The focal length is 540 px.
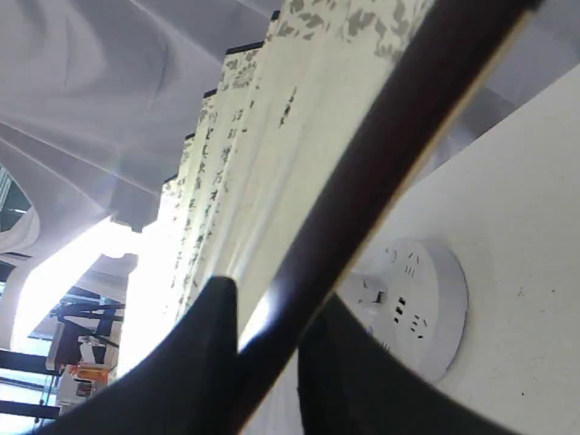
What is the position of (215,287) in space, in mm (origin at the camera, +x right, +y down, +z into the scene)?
(-15, 14, 110)

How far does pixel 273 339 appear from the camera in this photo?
0.10 m

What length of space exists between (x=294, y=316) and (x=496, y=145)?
1.628 ft

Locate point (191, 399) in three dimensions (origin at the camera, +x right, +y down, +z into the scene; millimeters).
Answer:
(-13, 23, 70)

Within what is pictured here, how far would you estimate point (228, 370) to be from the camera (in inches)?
3.83

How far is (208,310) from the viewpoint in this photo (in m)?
0.10

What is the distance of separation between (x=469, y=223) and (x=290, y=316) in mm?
480

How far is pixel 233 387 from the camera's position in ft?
0.33

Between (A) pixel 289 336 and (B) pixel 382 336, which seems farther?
(B) pixel 382 336

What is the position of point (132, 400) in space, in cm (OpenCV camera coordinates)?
(-2.0, 2.3, 6.9)

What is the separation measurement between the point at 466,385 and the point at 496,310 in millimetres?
70

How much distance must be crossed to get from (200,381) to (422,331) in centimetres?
47.2

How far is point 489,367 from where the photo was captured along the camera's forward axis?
46.3 cm

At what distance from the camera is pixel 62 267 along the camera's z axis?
35.3 cm

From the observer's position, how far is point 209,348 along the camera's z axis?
8.6cm

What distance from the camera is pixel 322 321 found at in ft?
0.32

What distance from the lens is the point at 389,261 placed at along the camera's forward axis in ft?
2.00

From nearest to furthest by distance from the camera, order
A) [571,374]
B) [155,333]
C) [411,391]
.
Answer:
[411,391] → [155,333] → [571,374]

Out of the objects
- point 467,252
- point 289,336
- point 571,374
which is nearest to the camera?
point 289,336

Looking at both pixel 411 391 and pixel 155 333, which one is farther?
pixel 155 333

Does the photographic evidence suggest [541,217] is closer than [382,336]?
Yes

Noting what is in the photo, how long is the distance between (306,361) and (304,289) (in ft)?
0.06
